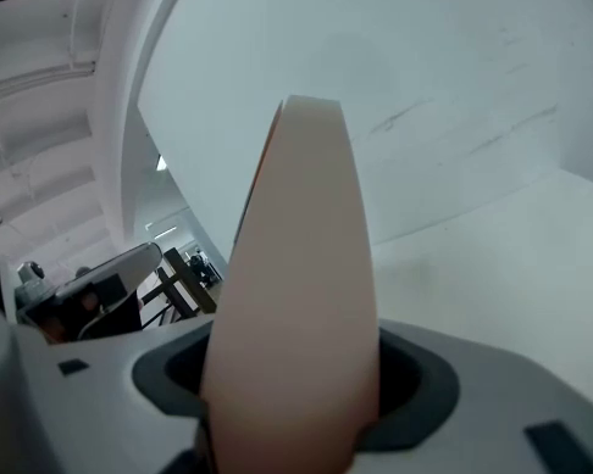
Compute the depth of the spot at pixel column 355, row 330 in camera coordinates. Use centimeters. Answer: approx. 7.6 cm
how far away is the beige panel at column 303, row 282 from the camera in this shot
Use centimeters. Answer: approx. 8.6 cm
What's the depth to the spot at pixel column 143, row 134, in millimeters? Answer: approx. 1073 mm
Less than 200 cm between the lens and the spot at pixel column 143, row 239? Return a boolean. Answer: false
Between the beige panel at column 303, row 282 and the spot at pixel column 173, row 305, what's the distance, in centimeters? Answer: approx. 210.0 cm
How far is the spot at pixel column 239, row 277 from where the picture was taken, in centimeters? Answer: approx. 8.4 cm
